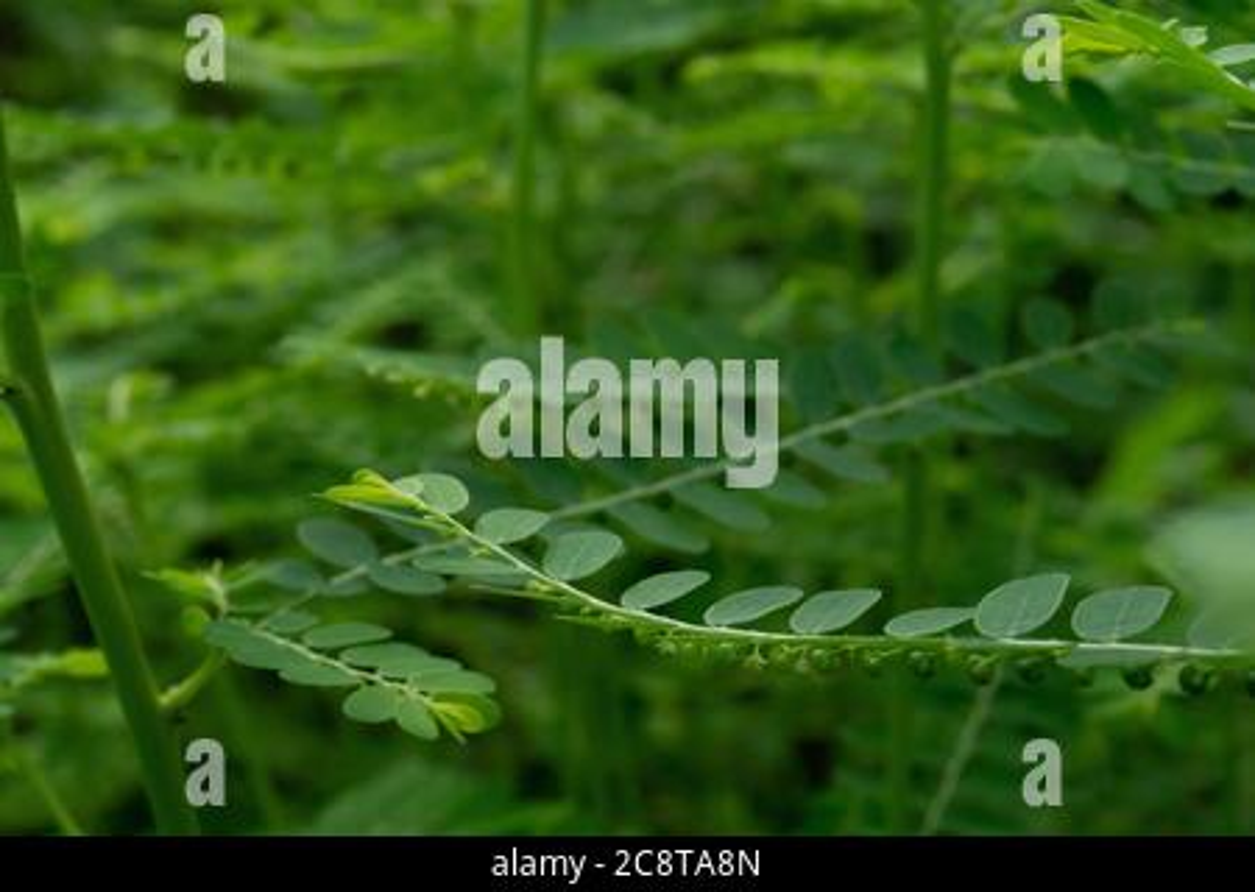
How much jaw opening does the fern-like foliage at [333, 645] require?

1.3 cm

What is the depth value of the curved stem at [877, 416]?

28.0 cm

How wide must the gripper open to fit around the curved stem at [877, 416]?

0.1 cm

